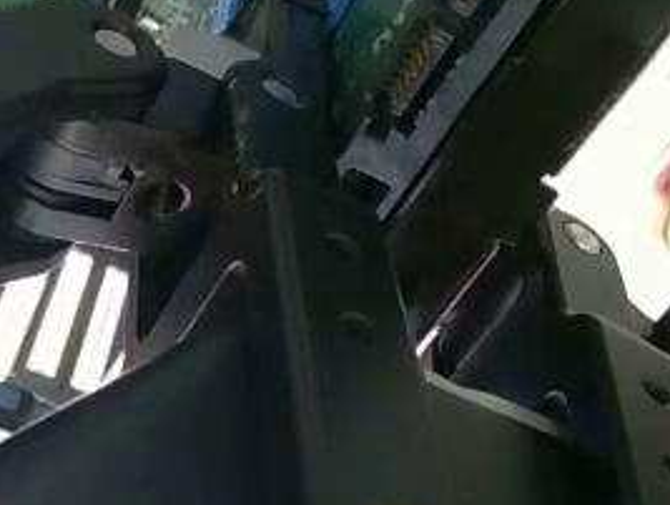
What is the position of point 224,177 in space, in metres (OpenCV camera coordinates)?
(-0.012, -0.008, 0.108)

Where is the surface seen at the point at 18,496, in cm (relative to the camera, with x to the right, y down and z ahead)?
(-2.0, 1.5, 6.5)

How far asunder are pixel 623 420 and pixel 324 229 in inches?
1.21

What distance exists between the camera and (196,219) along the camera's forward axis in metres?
0.11

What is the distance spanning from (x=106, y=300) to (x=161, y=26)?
0.14 metres

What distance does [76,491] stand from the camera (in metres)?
0.07

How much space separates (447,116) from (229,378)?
0.157 feet

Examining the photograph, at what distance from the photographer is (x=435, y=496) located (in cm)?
7.2

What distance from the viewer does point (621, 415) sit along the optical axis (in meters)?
0.09

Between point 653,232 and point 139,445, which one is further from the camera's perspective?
point 653,232

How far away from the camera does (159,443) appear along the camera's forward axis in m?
0.07

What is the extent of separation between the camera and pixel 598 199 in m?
0.52

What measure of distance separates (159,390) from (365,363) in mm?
16

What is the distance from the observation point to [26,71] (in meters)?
0.10

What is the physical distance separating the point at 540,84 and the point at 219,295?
4.4cm

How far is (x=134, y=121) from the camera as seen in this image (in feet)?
0.37

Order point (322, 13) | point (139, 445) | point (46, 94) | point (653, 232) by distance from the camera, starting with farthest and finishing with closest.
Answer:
point (653, 232)
point (322, 13)
point (46, 94)
point (139, 445)

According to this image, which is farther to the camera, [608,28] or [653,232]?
[653,232]

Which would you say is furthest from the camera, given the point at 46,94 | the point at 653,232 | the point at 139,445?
the point at 653,232

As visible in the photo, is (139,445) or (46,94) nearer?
(139,445)

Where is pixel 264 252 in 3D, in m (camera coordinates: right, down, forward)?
(-0.006, 0.000, 0.088)

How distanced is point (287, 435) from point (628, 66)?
6.2 cm

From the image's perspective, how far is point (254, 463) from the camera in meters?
0.07
